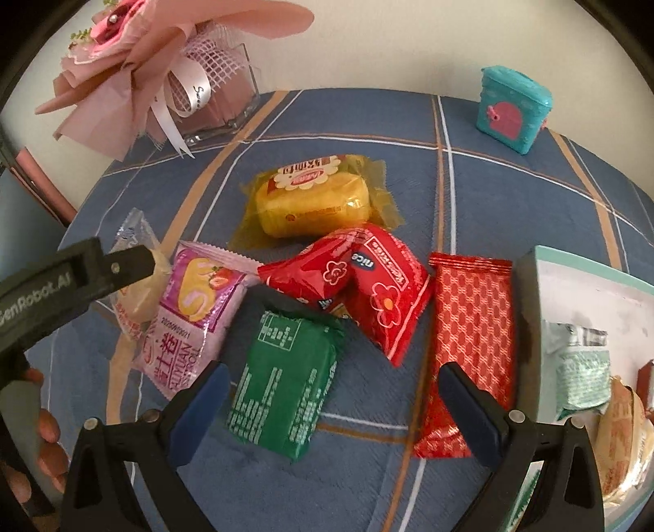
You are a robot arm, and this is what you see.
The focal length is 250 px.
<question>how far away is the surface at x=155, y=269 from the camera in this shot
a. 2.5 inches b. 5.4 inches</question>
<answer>b</answer>
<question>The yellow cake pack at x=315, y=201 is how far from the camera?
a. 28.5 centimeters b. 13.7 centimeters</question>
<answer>b</answer>
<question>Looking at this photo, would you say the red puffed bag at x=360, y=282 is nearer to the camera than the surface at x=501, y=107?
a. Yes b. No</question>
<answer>a</answer>
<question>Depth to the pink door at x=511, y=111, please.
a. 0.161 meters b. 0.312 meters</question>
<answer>a</answer>
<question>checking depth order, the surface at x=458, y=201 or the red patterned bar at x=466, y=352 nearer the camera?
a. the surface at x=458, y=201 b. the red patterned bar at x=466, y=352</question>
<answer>b</answer>
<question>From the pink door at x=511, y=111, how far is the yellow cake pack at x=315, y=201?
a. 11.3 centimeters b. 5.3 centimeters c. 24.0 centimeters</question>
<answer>c</answer>
